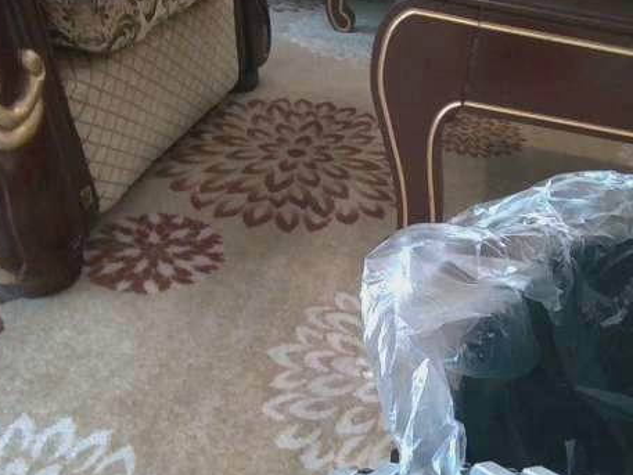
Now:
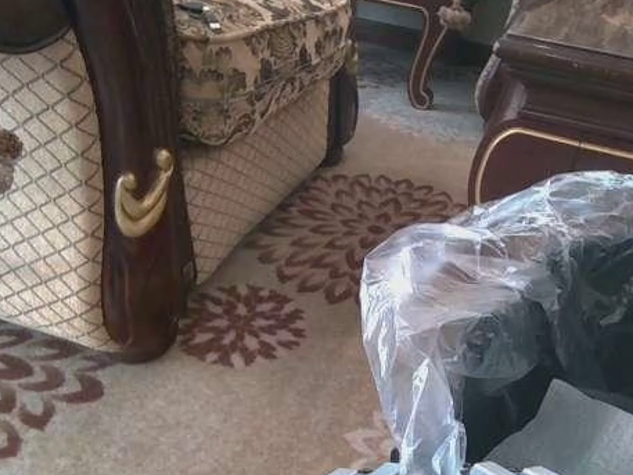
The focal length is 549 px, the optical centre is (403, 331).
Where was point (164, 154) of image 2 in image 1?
[30, 55]
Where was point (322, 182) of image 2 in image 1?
[237, 107]
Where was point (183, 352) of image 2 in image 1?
[91, 282]
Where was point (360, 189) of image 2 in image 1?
[279, 113]
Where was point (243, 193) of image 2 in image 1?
[142, 112]
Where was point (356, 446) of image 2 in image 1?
[279, 361]
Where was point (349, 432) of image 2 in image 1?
[271, 348]
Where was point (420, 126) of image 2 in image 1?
[342, 49]
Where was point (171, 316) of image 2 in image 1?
[70, 242]
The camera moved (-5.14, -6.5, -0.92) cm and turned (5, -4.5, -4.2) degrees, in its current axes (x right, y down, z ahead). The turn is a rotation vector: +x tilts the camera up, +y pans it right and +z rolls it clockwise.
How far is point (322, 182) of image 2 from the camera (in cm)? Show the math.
In image 1: (237, 107)
Lens distortion: small
With the camera's turn undone = (237, 107) rotated by (-5, 4.5, 4.2) degrees = (302, 155)
Disparity in y = 155 − 182 = -27 px
Pixels from centre = 155 − 331 = -176 px
Depth = (focal length × move down − pixels from centre × move ahead) ÷ disparity = (549 × (-6.5) − (-176) × (-0.92)) ÷ (-27) = (-3568.5 − 161.92) ÷ (-27) = -3730.42 ÷ (-27) = 138.2 cm
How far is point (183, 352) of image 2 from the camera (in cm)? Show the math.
In image 1: (91, 282)
Lens distortion: small
With the camera's turn undone = (91, 282) rotated by (-5, 4.5, 4.2) degrees = (150, 311)
Disparity in y = 311 − 352 = -41 px
Pixels from centre = 311 − 331 = -20 px
Depth = (focal length × move down − pixels from centre × move ahead) ÷ disparity = (549 × (-6.5) − (-20) × (-0.92)) ÷ (-41) = (-3568.5 − 18.4) ÷ (-41) = -3586.9 ÷ (-41) = 87.5 cm
